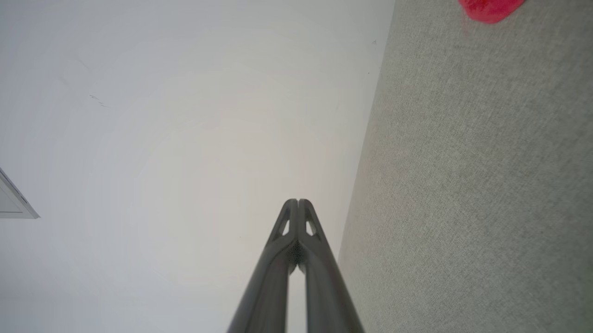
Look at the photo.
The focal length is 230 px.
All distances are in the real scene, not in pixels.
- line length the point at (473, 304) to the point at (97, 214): 88.1 centimetres
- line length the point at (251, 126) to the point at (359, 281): 43.9 centimetres
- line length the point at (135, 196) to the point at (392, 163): 72.1 centimetres
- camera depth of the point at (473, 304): 14.7 centimetres
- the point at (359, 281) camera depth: 36.3 centimetres
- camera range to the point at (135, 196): 66.9 centimetres
